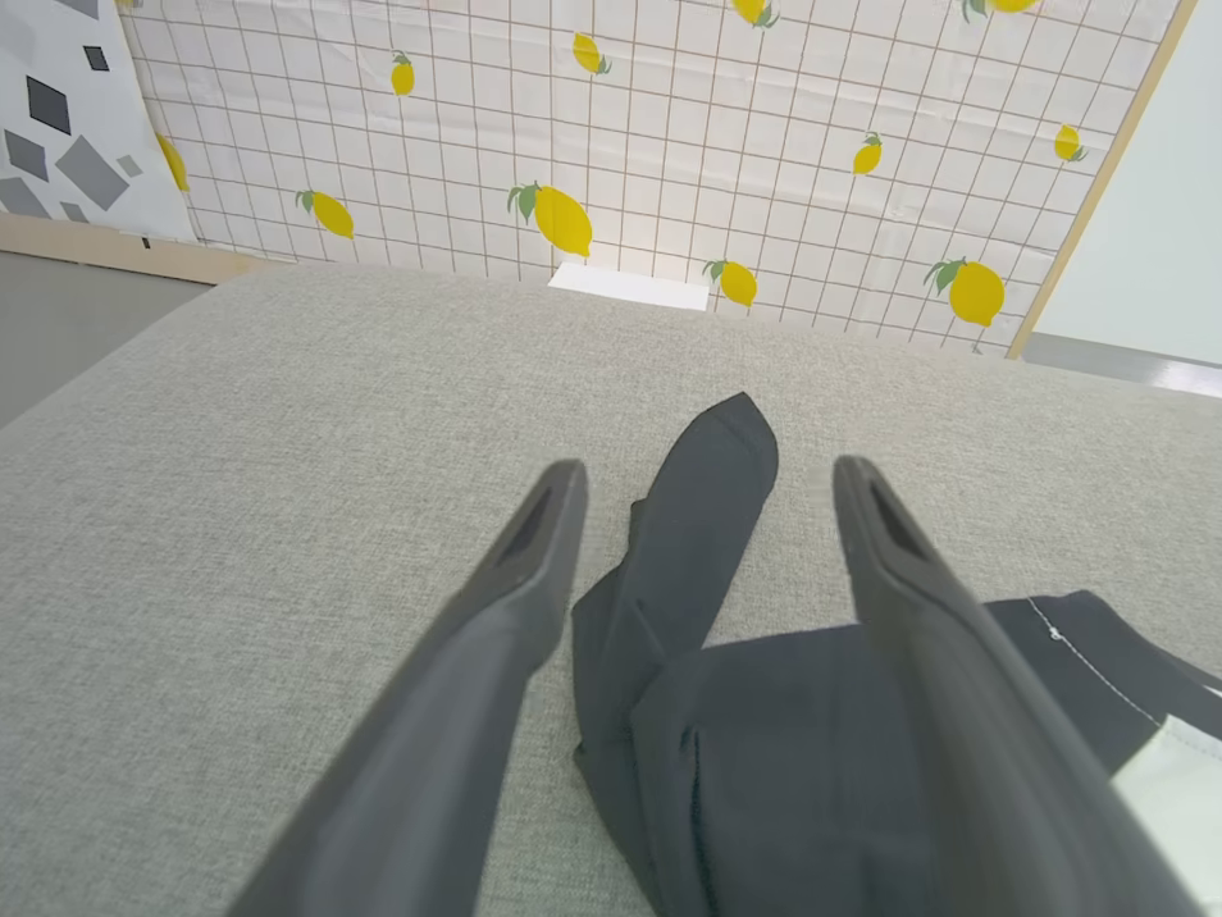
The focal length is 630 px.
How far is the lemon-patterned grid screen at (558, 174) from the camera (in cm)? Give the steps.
True size: about 118.7 cm
Edges: (188, 174), (1108, 174)
Apparent size = 1108 - 188 = 920 px
Depth = focal length * true size / apparent size = 630 * 118.7 / 920 = 81.3 cm
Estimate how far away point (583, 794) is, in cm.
17.1
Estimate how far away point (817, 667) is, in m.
0.201
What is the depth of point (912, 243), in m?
0.806
